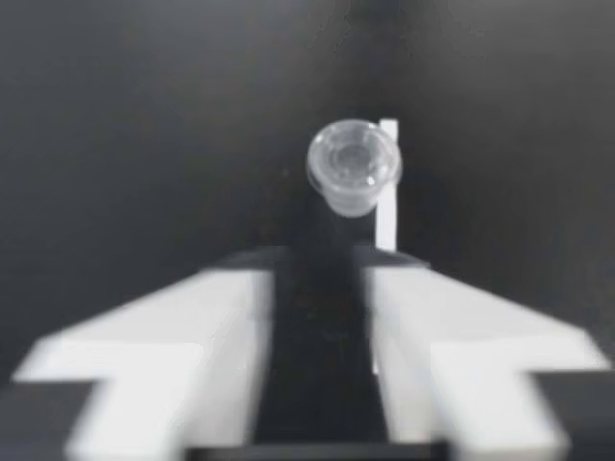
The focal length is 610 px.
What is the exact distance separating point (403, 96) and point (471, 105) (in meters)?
0.038

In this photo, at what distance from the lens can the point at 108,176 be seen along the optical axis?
32.4 centimetres

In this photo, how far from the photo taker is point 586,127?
1.091 ft

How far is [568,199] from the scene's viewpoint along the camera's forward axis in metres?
0.310

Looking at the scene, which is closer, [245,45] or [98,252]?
[98,252]

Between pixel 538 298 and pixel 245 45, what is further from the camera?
pixel 245 45

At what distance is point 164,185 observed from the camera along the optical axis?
0.320 m

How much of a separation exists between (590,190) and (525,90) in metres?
0.072

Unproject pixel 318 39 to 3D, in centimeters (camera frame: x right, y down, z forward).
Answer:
(-0.5, -11.4, 37.1)

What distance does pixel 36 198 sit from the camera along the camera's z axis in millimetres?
318

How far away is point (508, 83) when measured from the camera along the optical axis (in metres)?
0.350

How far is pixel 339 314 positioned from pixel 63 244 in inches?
5.58

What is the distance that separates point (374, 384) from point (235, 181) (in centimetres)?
12.7

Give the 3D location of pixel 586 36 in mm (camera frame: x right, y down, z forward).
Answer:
(155, -114, 365)

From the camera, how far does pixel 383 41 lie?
1.211 feet

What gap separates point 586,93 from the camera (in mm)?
344

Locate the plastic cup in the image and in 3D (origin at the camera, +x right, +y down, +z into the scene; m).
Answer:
[353, 177], at (0.012, -0.023, 0.279)
